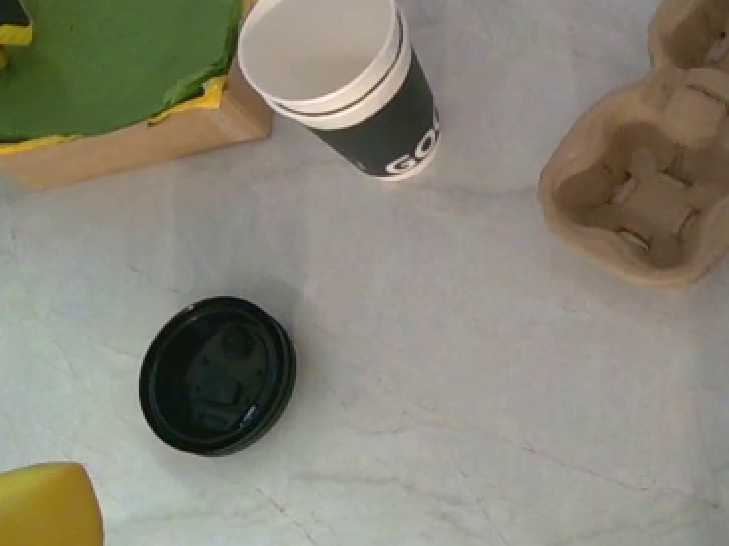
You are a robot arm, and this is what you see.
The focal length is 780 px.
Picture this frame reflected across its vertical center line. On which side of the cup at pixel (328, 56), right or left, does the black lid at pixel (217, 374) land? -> right
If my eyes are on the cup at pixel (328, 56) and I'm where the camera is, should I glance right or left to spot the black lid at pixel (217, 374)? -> left
